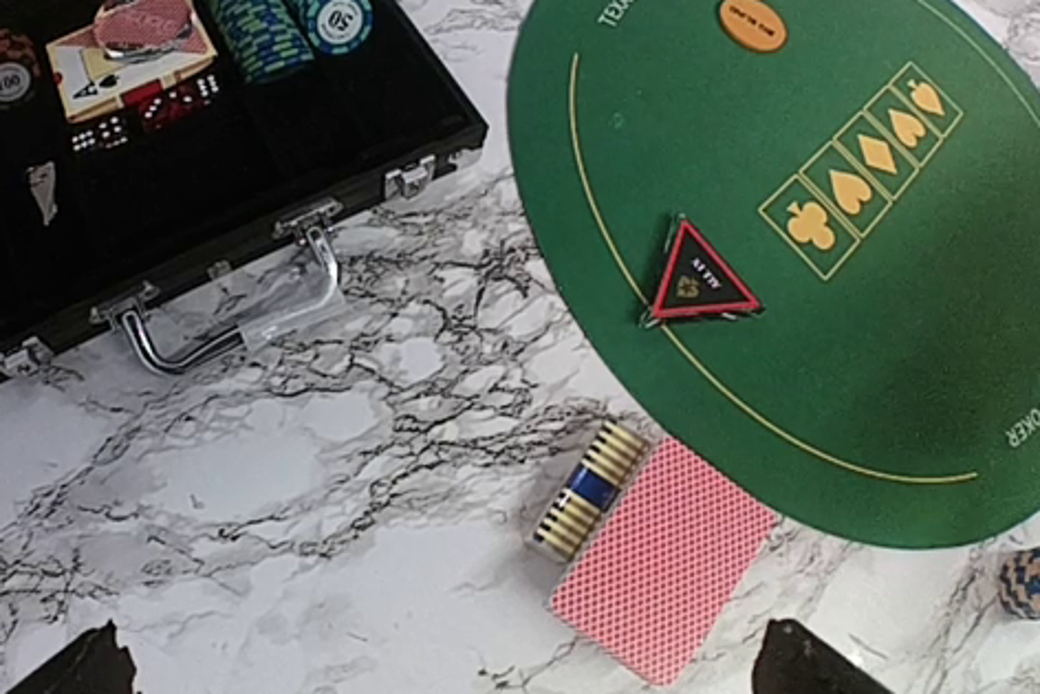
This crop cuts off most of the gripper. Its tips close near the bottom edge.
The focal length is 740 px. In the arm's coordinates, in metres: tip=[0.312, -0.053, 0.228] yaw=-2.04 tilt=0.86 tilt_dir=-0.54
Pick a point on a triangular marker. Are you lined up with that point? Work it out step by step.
Triangular marker: at (701, 276)
Spot straight below the gripper: (405, 634)
Gap right in the picture ≈ 0.149 m
Gap up in the picture ≈ 0.165 m
Picture right, in the arm's axes = (cos(yaw), sin(yaw)) = (cos(-2.04), sin(-2.04)) = (-0.452, -0.892)
Picture up, in the arm's axes = (-sin(yaw), cos(yaw)) = (0.892, -0.452)
Move = gap right × picture right + gap up × picture up = 0.149 × (-0.452, -0.892) + 0.165 × (0.892, -0.452) = (0.080, -0.207) m
New position = tip + move = (0.312, -0.053) + (0.080, -0.207) = (0.392, -0.260) m
Distance to move = √(0.080² + (-0.207)²) = 0.222 m
Lined up (within 0.02 m)? 0.222 ≥ 0.02, so no
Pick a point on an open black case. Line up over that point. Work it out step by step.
Open black case: at (159, 170)
Spot straight below the gripper: (405, 634)
Gap right in the picture ≈ -0.128 m
Gap up in the picture ≈ 0.219 m
Picture right, in the arm's axes = (cos(yaw), sin(yaw)) = (cos(-2.04), sin(-2.04)) = (-0.452, -0.892)
Picture up, in the arm's axes = (-sin(yaw), cos(yaw)) = (0.892, -0.452)
Move = gap right × picture right + gap up × picture up = -0.128 × (-0.452, -0.892) + 0.219 × (0.892, -0.452) = (0.253, 0.015) m
New position = tip + move = (0.312, -0.053) + (0.253, 0.015) = (0.565, -0.038) m
Distance to move = √(0.253² + 0.015²) = 0.253 m
Lined up before moving (within 0.02 m)? 0.253 ≥ 0.02, so no
